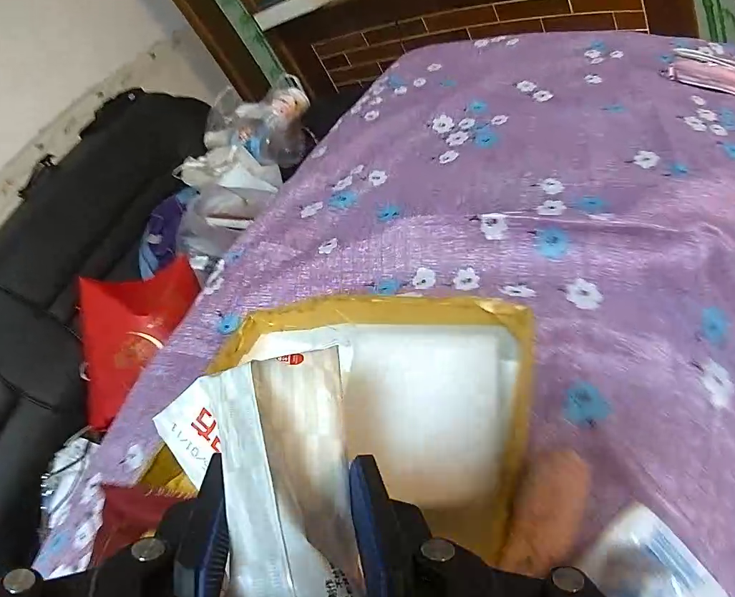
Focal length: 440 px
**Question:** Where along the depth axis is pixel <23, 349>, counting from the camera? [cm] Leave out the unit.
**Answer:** 78.2

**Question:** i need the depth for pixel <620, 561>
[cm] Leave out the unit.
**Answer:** 13.8

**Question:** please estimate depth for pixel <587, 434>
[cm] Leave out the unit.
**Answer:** 18.4

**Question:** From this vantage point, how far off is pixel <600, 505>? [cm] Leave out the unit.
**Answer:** 15.9

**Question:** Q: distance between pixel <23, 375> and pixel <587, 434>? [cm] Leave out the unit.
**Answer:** 105.6

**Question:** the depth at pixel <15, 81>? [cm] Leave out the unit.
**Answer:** 92.1

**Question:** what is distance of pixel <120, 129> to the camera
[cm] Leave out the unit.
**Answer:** 108.9

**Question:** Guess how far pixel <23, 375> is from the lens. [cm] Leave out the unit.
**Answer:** 76.7

